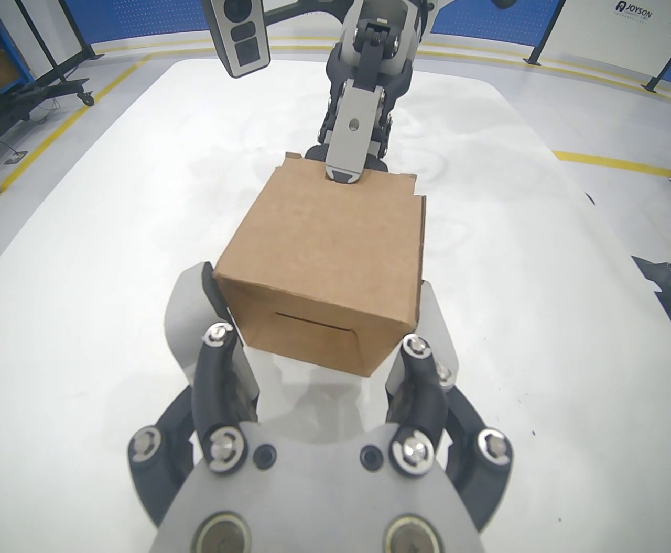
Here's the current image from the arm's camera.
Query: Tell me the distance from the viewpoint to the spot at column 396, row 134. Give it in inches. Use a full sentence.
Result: Measured from the camera, the spot at column 396, row 134 is 12.5 in away.
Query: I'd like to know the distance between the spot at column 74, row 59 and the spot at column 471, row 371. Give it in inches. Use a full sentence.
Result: The distance from the spot at column 74, row 59 to the spot at column 471, row 371 is 154.4 in.
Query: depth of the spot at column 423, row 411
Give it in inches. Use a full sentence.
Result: The depth of the spot at column 423, row 411 is 2.7 in.
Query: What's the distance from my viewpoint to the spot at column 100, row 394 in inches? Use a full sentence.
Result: Along the camera's viewing axis, the spot at column 100, row 394 is 5.6 in out.
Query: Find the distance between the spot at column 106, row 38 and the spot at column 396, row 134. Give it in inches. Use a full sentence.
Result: Measured point to point, the spot at column 106, row 38 and the spot at column 396, row 134 are 146.1 in apart.
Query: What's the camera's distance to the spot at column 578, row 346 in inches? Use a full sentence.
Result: The estimated depth of the spot at column 578, row 346 from the camera is 6.7 in.
